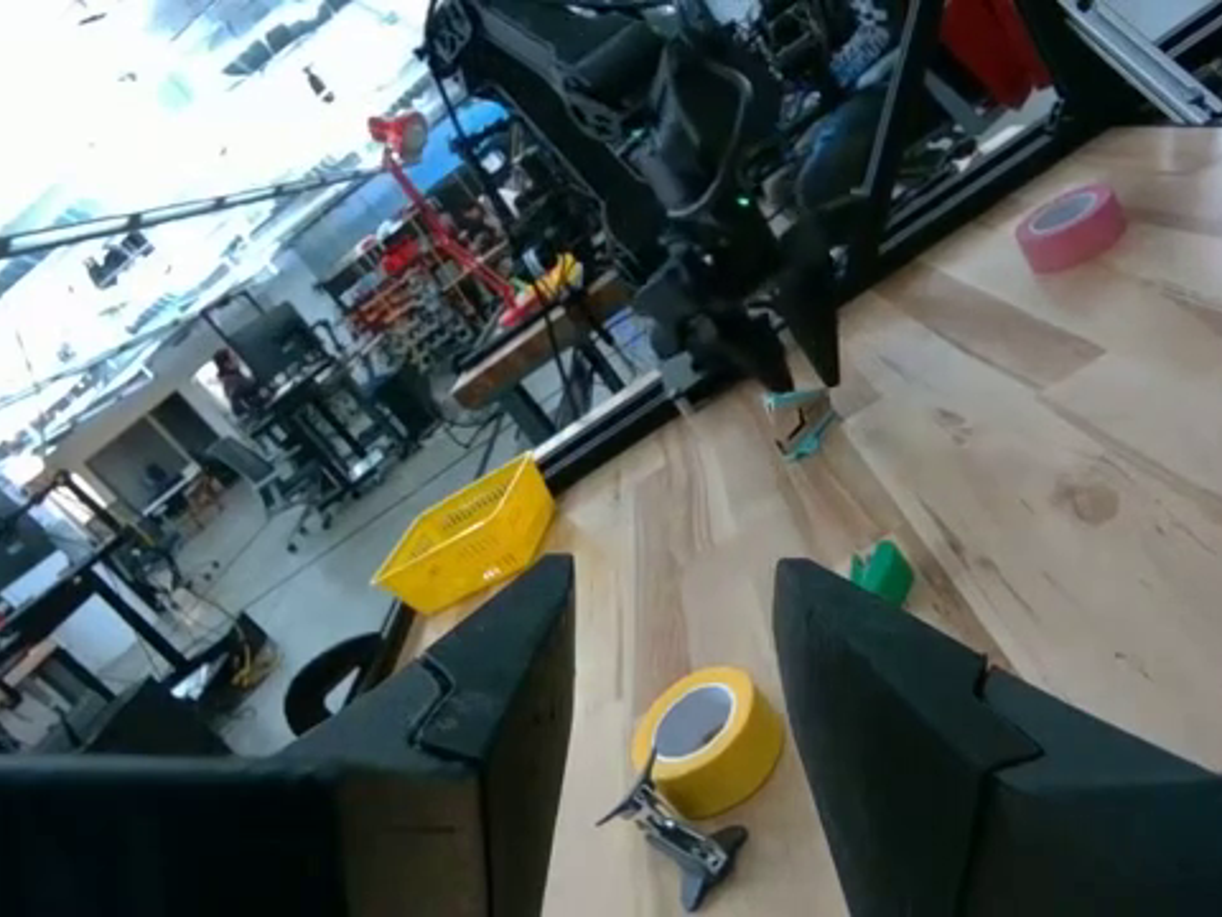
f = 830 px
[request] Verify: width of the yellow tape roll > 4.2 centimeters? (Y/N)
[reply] Y
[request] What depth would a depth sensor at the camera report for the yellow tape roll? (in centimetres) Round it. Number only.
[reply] 35
